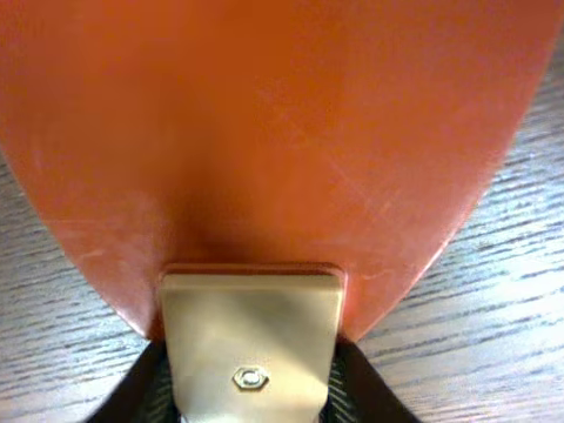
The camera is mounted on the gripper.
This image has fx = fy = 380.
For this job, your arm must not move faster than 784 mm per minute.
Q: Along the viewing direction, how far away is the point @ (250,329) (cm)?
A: It's 6.8cm away.
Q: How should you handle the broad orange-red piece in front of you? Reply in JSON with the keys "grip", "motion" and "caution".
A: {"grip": "hold firmly near the narrow end", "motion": "move slowly and keep it steady", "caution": "avoid bending it or scraping its edges on the surface"}
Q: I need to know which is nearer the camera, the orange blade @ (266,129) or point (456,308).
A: The orange blade @ (266,129) is the nearer one.
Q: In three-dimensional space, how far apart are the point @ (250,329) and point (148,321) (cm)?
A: They're about 2.3cm apart.
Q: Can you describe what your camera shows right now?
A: A broad, smooth orange-red piece fills much of the view, narrowing toward a tan, gold-coloured part with a small hexagonal detail. Dark ridged shapes sit on either side of the tan part at the bottom edge. Behind everything is a greyish surface with a wood-grain look.
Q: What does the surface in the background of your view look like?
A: Greyish with a wood grain
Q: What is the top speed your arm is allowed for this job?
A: Your arm may move at up to 784 mm per minute.
